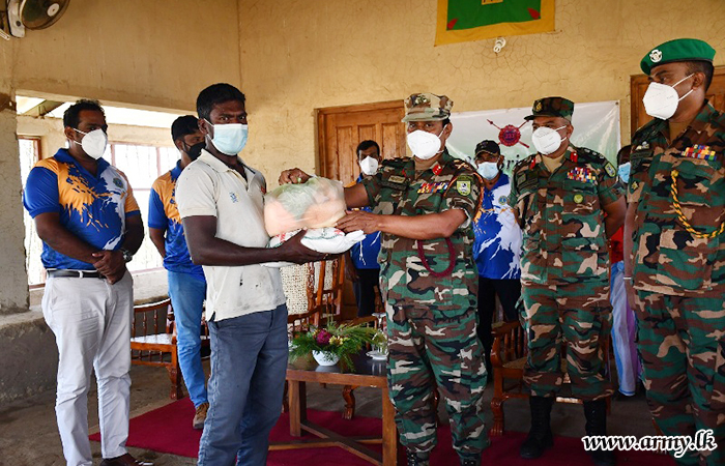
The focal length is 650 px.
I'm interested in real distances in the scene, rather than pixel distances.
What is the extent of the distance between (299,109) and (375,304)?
8.26ft

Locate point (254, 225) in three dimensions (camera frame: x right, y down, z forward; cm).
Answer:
(-41, -3, 245)

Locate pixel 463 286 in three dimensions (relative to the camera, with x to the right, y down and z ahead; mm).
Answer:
(431, 228, 2766)

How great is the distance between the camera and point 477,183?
285 centimetres

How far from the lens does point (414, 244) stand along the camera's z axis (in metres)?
2.81

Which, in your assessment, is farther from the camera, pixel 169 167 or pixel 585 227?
pixel 169 167

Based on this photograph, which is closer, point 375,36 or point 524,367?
point 524,367

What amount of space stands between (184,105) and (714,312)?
547 centimetres

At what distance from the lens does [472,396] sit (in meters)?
2.81

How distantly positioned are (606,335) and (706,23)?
308cm

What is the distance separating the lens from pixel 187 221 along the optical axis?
2311 millimetres

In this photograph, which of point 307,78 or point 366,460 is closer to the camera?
point 366,460

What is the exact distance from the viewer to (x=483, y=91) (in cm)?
593

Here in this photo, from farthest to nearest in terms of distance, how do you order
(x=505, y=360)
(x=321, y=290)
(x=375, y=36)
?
(x=375, y=36) > (x=321, y=290) > (x=505, y=360)

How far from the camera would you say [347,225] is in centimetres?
251

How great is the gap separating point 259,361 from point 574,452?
1.91 meters

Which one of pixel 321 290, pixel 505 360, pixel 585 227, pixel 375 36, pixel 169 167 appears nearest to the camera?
pixel 585 227

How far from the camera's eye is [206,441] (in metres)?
2.40

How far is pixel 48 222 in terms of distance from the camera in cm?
296

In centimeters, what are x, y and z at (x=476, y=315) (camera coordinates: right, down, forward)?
(51, 37, 288)

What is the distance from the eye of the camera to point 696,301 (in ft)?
8.09

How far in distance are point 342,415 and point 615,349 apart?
186cm

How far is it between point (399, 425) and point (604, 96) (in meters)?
3.70
